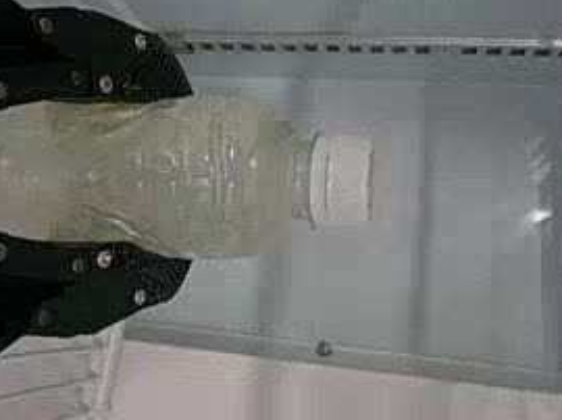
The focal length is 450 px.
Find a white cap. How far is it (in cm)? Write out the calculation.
Position in the image: (344, 148)
Endpoints: (341, 134), (341, 223)
Span in the image = 223 - 134 = 89 px
Physical span ~ 2.8 cm
Depth = focal length * physical span / span in the image = 450 * 2.8 / 89 = 14.2 cm
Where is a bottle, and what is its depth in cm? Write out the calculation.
Position in the image: (184, 175)
Endpoints: (168, 100), (168, 254)
Span in the image = 254 - 100 = 154 px
Physical span ~ 4.9 cm
Depth = focal length * physical span / span in the image = 450 * 4.9 / 154 = 14.3 cm
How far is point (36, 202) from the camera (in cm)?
13.5
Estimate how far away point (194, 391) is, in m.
0.26
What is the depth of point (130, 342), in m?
0.27
